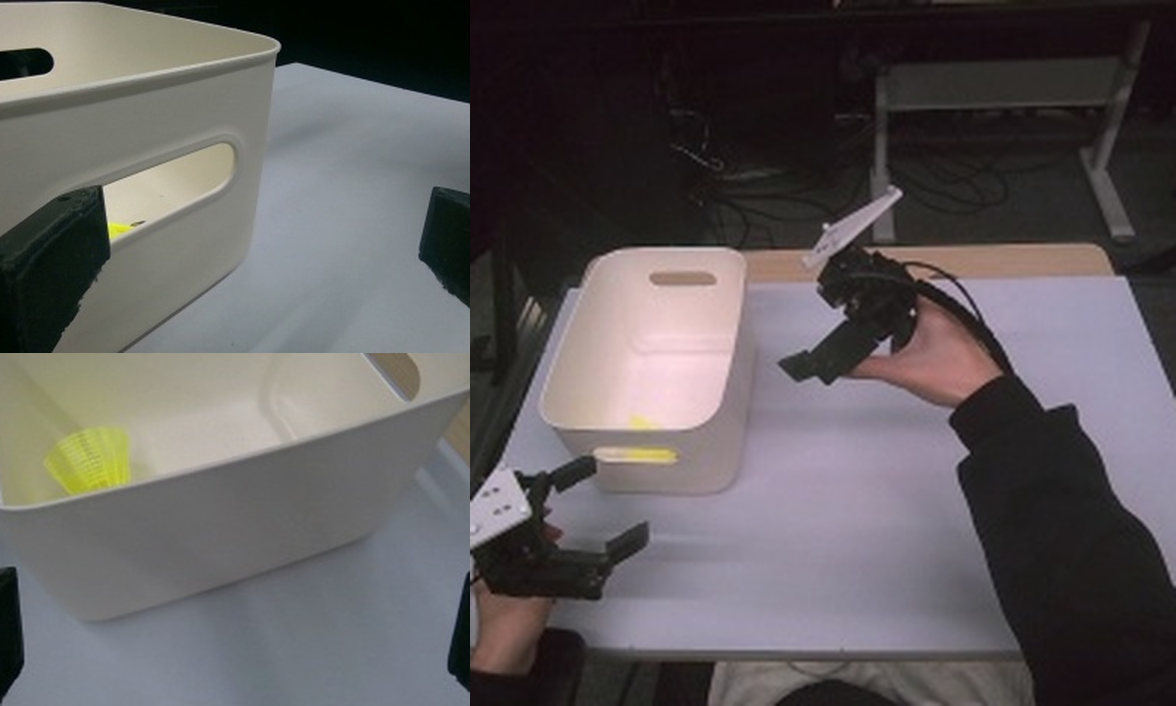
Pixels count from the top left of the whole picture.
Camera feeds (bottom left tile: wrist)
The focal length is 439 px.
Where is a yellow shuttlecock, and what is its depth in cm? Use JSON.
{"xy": [89, 456], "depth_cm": 33.0}
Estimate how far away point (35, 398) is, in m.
0.320
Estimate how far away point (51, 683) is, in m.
0.276
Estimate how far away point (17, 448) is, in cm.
29.3
